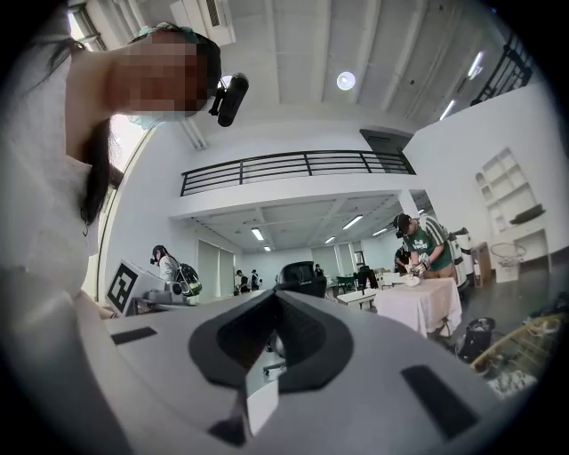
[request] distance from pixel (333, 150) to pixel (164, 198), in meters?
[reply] 3.871 m.
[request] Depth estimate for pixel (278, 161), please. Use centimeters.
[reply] 278.9 cm.
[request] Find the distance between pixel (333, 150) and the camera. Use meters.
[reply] 2.825 m.
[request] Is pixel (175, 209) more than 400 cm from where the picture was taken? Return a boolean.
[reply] False
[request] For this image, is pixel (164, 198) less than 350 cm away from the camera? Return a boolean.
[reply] True
